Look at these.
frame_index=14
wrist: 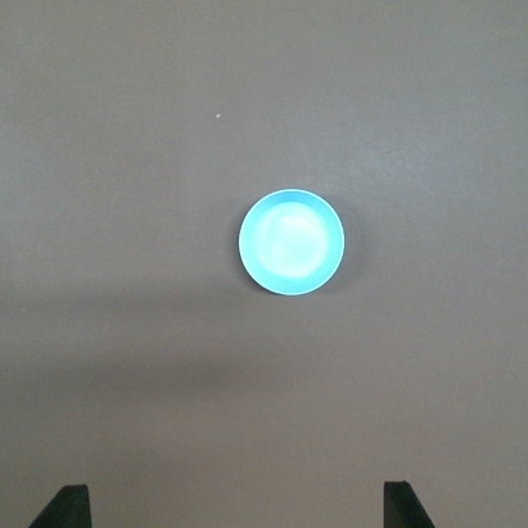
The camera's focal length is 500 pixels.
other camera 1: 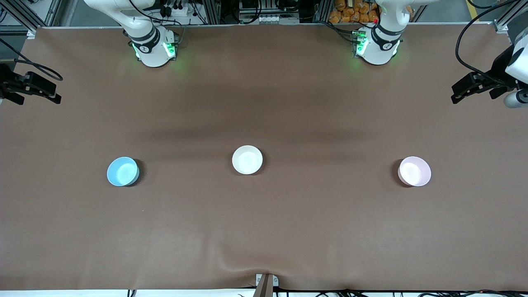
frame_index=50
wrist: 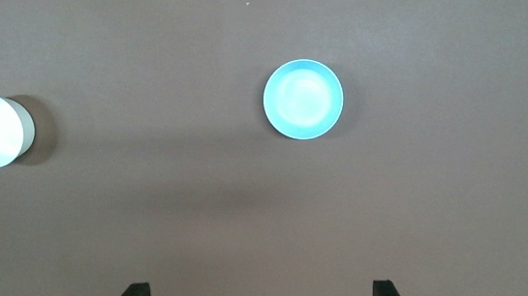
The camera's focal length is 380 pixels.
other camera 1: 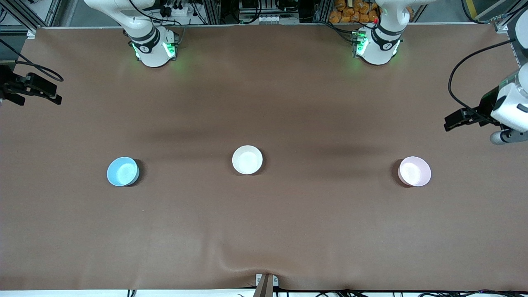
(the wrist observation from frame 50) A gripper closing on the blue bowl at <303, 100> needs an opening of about 0.12 metres.
